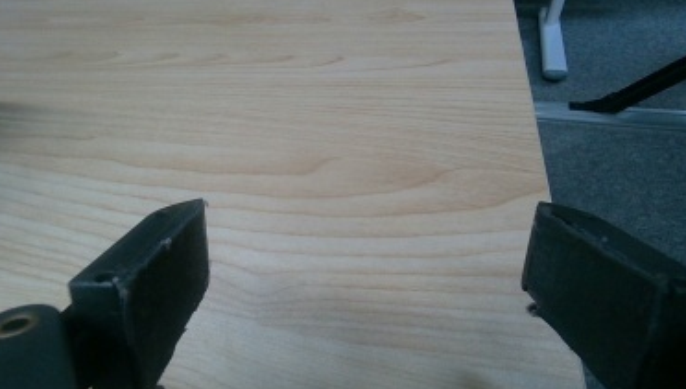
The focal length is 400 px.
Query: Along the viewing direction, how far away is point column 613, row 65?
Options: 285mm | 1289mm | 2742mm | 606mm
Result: 1289mm
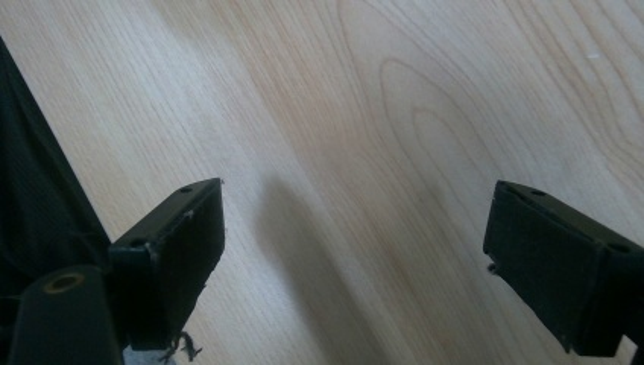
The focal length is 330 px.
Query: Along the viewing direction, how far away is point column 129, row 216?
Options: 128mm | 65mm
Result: 128mm
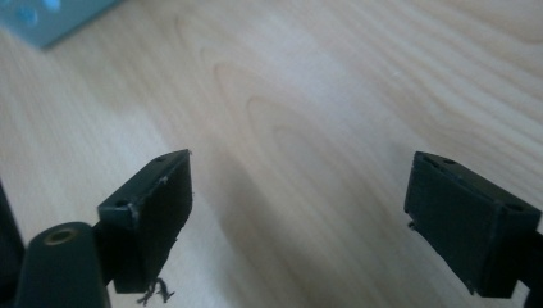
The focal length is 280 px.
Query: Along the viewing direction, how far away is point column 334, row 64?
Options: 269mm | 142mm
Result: 142mm
